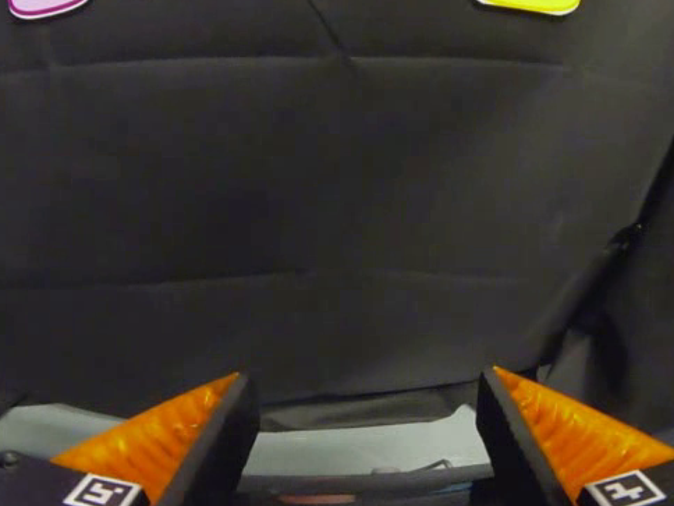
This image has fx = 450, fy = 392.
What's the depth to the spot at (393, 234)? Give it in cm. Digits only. 57.1
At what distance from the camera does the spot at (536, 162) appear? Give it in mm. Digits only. 508
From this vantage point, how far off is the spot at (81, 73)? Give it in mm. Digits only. 394
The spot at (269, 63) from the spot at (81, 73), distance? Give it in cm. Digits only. 21.6
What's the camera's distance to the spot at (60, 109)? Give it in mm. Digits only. 419
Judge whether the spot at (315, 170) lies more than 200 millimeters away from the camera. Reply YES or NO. YES
